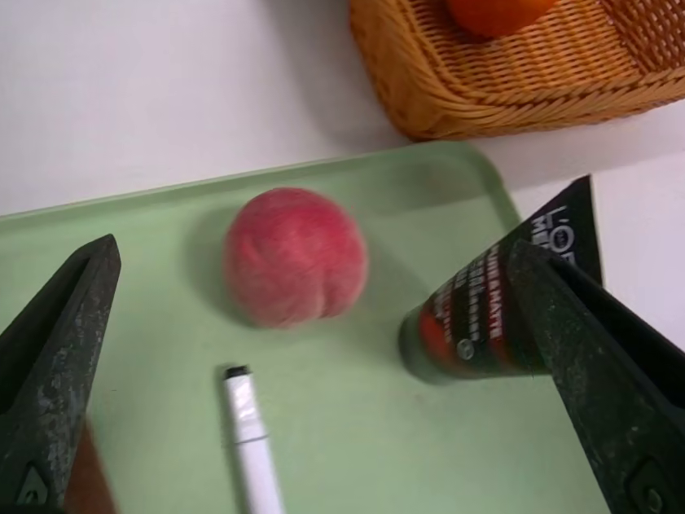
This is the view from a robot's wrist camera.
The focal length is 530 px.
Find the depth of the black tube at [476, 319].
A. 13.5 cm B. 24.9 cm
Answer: B
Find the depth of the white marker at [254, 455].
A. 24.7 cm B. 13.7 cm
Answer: A
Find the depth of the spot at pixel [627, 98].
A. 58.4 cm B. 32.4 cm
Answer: B
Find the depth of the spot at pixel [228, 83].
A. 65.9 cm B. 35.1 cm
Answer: B
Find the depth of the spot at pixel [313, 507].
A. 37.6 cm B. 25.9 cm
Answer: B
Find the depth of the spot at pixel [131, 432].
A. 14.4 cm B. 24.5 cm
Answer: B
